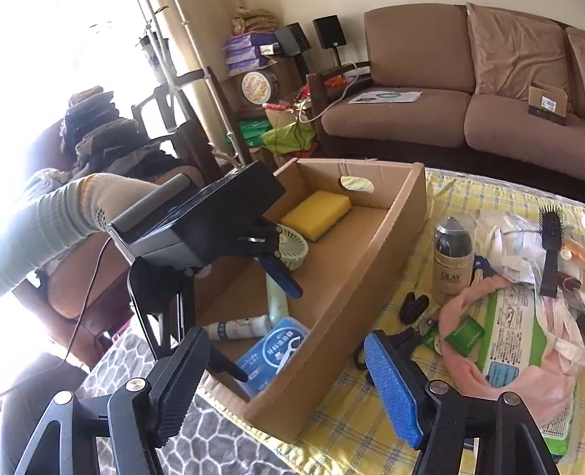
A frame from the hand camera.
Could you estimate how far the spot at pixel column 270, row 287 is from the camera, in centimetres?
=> about 34.2 centimeters
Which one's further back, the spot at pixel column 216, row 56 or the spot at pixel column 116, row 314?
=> the spot at pixel column 216, row 56
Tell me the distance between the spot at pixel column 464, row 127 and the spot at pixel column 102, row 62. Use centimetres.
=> about 176.5 centimeters
